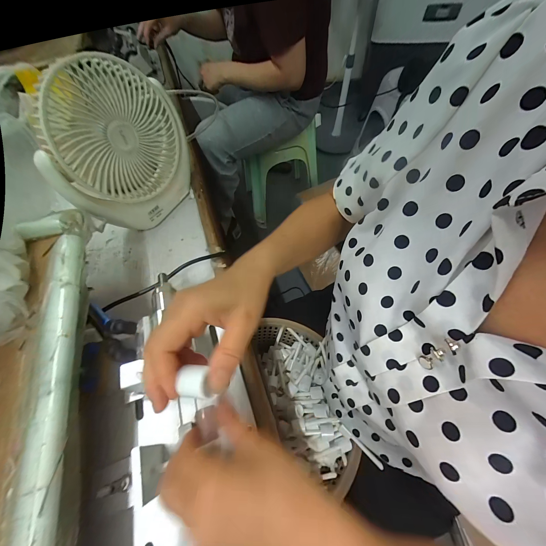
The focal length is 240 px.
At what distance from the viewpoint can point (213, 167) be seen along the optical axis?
0.672 metres

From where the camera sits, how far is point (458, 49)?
0.545ft

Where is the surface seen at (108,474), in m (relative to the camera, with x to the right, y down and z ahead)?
(-0.149, 0.182, 0.215)

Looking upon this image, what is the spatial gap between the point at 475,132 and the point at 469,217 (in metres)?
0.055

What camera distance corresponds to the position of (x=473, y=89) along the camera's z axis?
0.525ft

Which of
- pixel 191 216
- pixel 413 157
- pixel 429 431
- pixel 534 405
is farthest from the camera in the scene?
pixel 191 216

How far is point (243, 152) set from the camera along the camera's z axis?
73.2cm

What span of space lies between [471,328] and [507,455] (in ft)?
0.250

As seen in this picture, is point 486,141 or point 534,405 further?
point 486,141

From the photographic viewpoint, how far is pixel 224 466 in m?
0.153

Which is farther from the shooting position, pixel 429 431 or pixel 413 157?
pixel 413 157

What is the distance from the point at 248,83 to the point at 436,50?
793 mm

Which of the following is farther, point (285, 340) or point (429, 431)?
point (285, 340)

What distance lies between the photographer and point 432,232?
0.181 metres

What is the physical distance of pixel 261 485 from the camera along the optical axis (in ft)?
0.479

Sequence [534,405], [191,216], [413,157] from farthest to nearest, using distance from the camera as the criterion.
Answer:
[191,216], [413,157], [534,405]

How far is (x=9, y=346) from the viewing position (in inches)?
8.18

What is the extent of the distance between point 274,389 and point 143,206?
0.384 meters

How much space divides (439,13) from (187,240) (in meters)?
1.423

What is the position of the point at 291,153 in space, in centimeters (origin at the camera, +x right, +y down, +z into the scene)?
(6.8, -45.1, 89.7)

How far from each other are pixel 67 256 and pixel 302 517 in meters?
0.296

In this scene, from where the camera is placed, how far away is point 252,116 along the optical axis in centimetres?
71.0

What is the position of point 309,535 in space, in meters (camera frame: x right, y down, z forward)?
(0.021, 0.152, 0.137)
